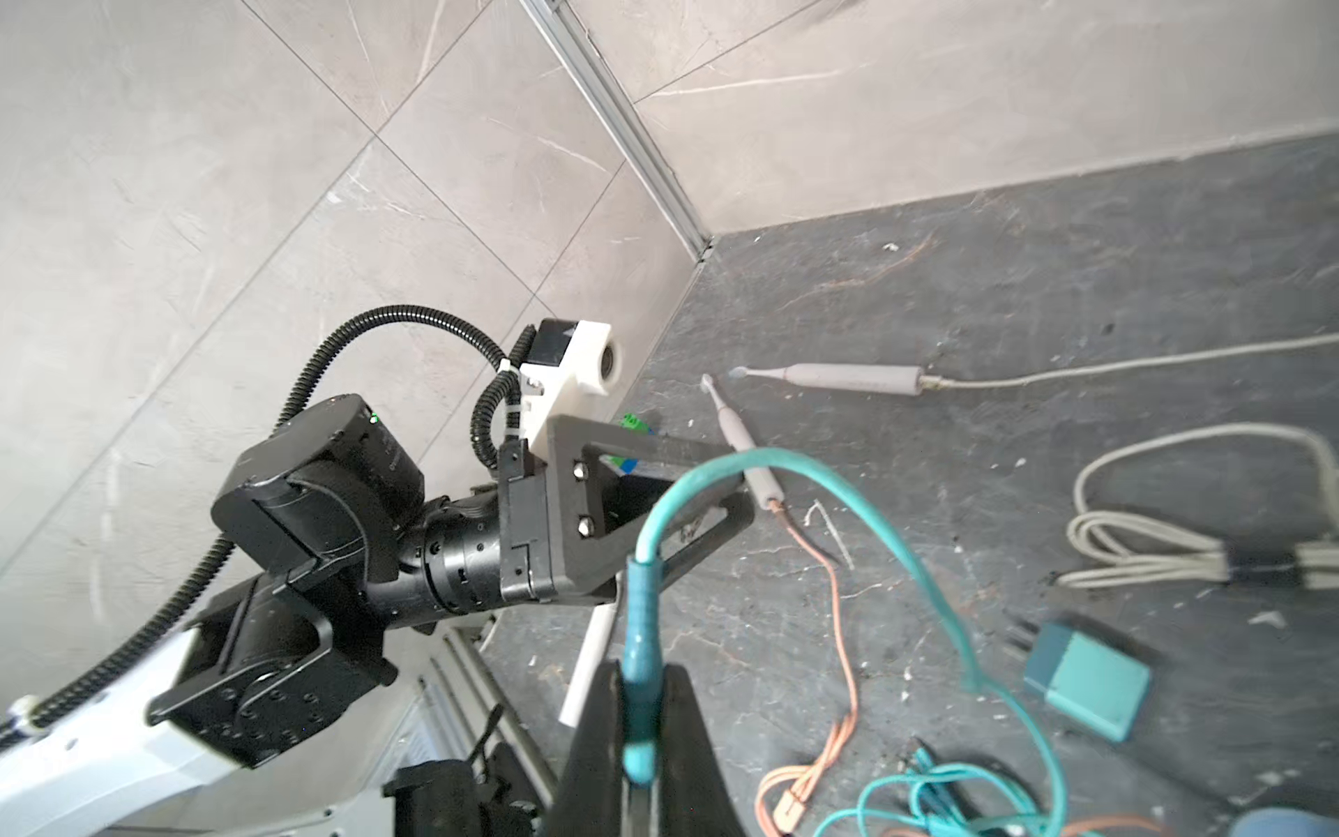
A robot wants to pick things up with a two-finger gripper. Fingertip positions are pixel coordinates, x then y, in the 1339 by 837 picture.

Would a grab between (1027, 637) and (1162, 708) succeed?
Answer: Yes

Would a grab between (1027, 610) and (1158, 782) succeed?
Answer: Yes

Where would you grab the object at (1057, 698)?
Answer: [[1059, 737], [1105, 634]]

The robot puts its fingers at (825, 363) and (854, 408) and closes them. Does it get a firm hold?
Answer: Yes

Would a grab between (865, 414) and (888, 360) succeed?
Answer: Yes

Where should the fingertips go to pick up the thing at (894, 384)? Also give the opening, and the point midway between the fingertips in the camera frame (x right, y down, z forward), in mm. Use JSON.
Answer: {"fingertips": [[842, 412], [895, 360]], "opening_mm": 68, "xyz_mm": [220, -31, 460]}

